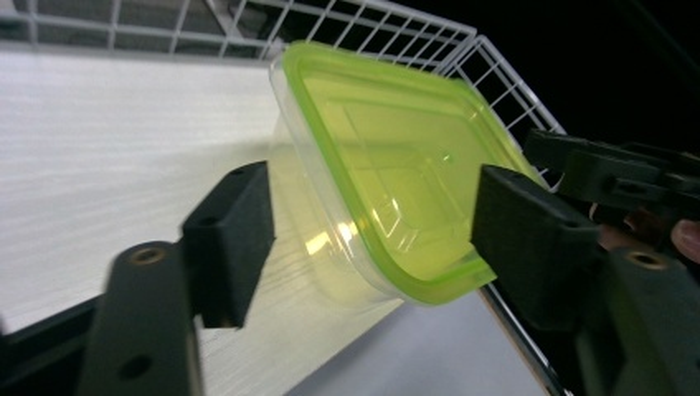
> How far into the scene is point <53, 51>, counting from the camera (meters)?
about 0.336 meters
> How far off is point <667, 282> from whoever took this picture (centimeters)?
about 6.1 centimeters
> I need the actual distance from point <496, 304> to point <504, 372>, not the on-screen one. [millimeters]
about 104 millimeters
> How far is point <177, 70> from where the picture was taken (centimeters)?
about 41.2 centimeters
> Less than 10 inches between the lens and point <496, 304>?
no
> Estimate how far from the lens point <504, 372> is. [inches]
about 19.2 inches
